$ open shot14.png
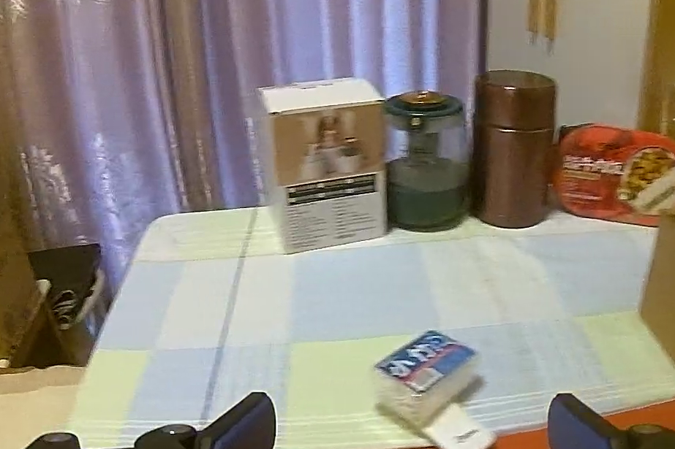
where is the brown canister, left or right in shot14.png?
right
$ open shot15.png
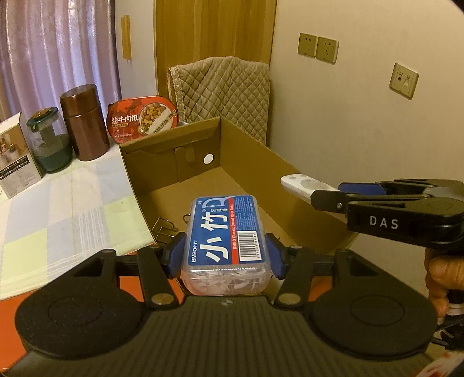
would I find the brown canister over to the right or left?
left
